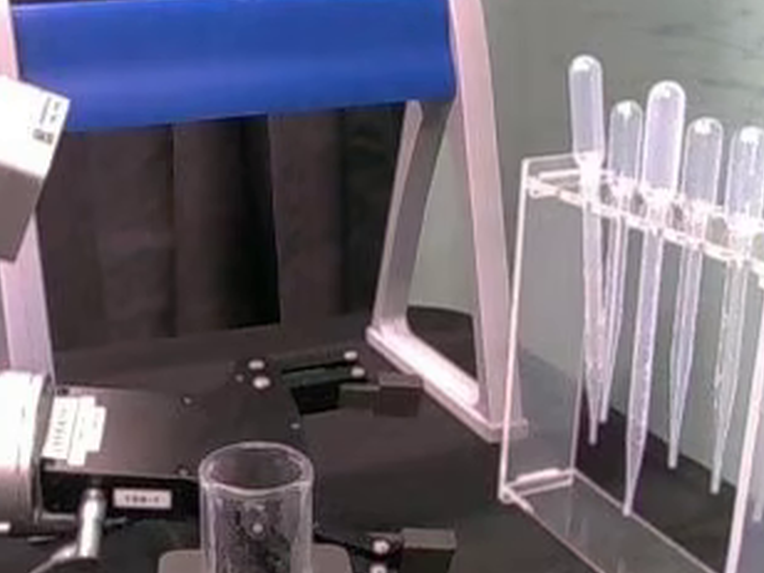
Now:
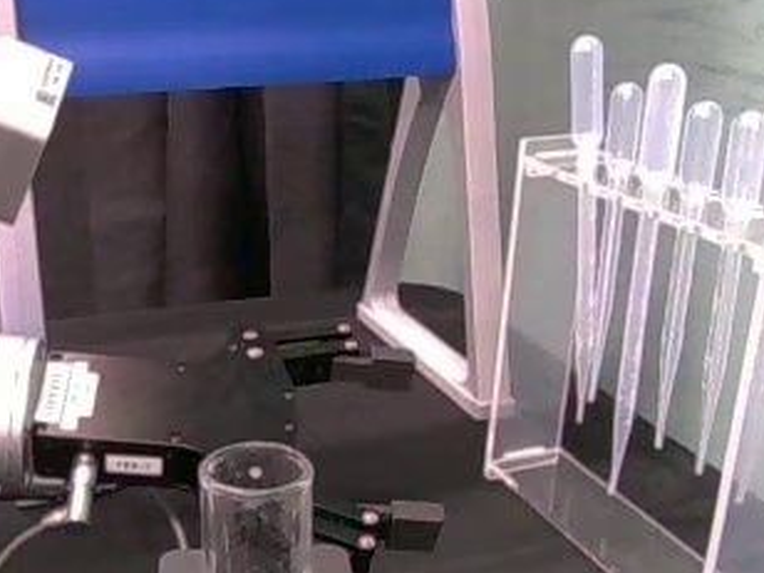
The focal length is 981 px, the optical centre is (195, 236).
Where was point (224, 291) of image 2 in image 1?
[232, 319]
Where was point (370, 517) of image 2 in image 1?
[381, 546]
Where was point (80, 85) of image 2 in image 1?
[81, 120]
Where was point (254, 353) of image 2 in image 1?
[260, 383]
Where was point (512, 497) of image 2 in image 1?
[527, 520]
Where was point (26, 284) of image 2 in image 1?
[33, 317]
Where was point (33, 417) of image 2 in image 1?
[41, 453]
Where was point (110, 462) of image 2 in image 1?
[119, 496]
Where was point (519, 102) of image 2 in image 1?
[523, 121]
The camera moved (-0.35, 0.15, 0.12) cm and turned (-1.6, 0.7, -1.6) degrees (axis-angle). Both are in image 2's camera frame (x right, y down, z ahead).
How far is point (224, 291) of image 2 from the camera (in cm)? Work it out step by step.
Match in image 1: (232, 319)
Lens distortion: small
Corrected for the turn = (232, 319) rotated by (1.6, -0.7, 1.6) degrees = (218, 292)
Disparity in x = 218 - 224 = -6 px, too small to triangulate
Depth by eye ≈ 112.4 cm
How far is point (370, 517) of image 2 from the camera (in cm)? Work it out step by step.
Match in image 1: (381, 546)
Lens distortion: small
Corrected for the turn = (381, 546) rotated by (1.6, -0.7, 1.6) degrees = (359, 520)
Disparity in x = 359 - 370 = -11 px
Pixels from centre = 359 - 195 = 164 px
Depth = (focal length · move right - pixels from centre · move ahead) / disparity = (981 · (-0.35) - 164 · 0.12) / (-11) = (-343.35 - 19.68) / (-11) = -363.03 / (-11) = 33.0 cm
